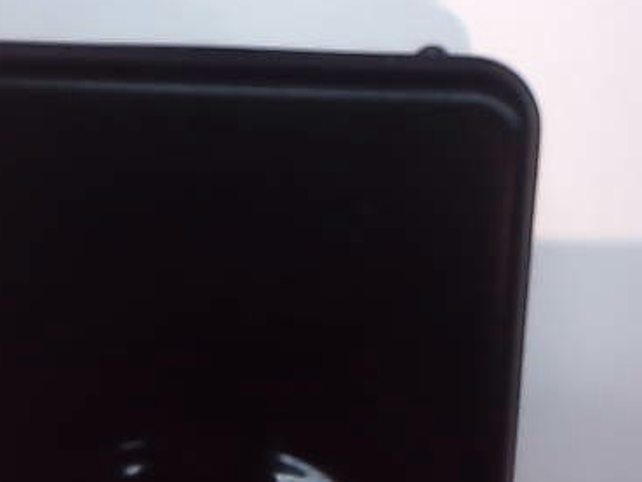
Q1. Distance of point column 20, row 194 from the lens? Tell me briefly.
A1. 79 mm.

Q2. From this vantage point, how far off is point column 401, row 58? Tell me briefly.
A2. About 84 mm.

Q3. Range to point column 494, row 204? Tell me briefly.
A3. Around 83 mm.

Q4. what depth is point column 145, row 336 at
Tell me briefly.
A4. Estimated at 82 mm.

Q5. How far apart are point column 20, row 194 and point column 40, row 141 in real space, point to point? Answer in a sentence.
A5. I'd say 6 mm.

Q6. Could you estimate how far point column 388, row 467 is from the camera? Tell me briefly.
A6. 85 mm, roughly.

